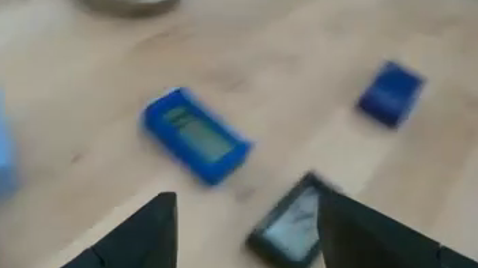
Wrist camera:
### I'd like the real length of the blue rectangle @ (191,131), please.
~6.6 cm

